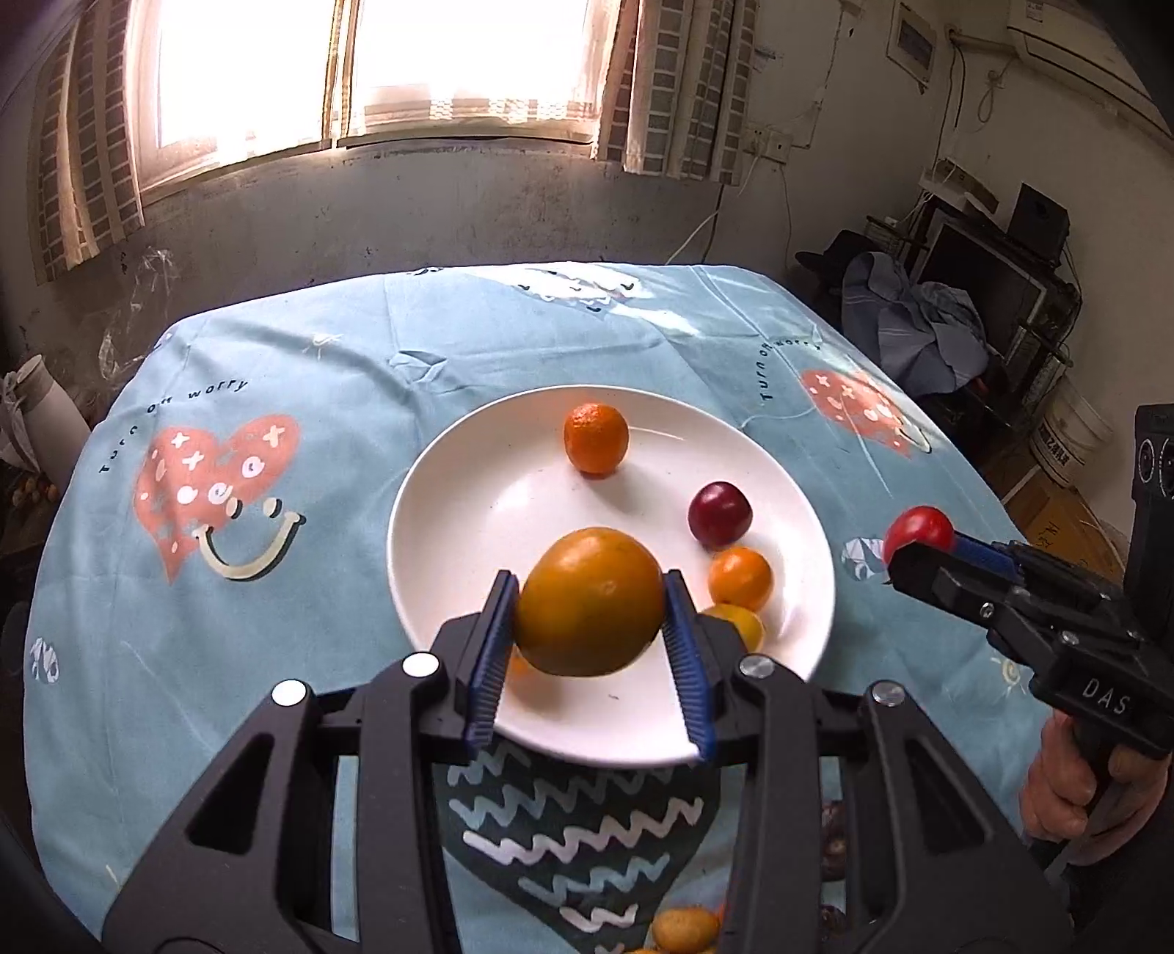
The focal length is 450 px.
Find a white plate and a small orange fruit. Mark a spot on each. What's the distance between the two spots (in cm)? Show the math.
White plate: pixel (495, 488), depth: about 28.1 cm
Small orange fruit: pixel (593, 428), depth: about 28.5 cm
Gap across the image: about 7.2 cm
Depth gap = 28.5 - 28.1 = 0.4 cm
Distance = sqrt(gap across the image^2 + depth gap^2) = sqrt(7.2^2 + 0.4^2) = 7.2 cm
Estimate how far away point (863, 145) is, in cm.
92.1
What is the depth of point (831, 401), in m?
0.40
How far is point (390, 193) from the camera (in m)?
0.75
